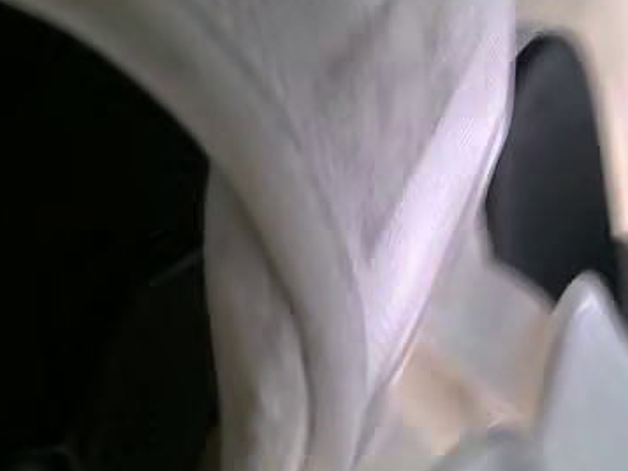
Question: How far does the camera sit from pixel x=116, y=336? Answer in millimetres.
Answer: 68 millimetres

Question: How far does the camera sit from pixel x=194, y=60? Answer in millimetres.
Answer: 72 millimetres

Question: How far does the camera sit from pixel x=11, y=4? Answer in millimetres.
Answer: 73 millimetres

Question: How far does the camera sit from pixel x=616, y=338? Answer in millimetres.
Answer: 136 millimetres

